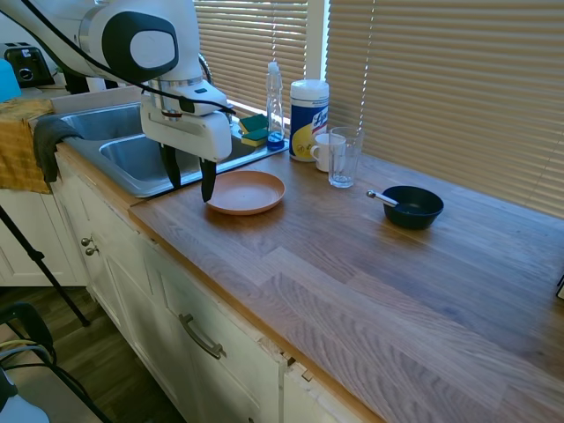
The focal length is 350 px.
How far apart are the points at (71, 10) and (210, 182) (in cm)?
31.3
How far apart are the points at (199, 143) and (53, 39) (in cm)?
23.4
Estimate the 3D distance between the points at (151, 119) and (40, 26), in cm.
20.9
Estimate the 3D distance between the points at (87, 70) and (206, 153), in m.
0.20
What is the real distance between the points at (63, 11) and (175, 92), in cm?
16.8
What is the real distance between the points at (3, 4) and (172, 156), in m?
0.31
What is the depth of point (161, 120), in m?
0.61
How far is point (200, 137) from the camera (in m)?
0.57
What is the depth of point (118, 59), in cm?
43.2
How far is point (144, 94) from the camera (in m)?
0.63
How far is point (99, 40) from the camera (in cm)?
42.6
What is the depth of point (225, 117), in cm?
56.1
